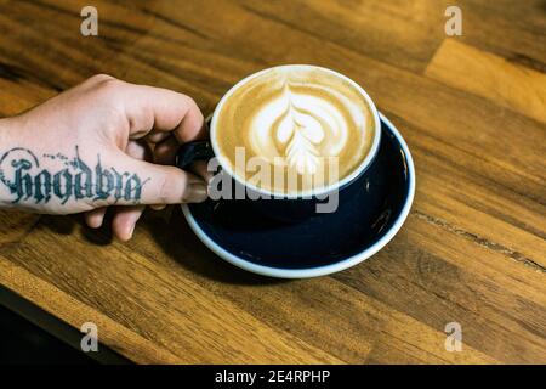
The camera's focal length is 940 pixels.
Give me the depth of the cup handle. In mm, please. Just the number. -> 544
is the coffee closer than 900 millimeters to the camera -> yes
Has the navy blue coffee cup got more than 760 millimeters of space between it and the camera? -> no
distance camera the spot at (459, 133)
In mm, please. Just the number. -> 603
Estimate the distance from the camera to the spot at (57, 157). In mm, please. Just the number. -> 528
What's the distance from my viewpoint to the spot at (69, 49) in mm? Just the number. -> 660
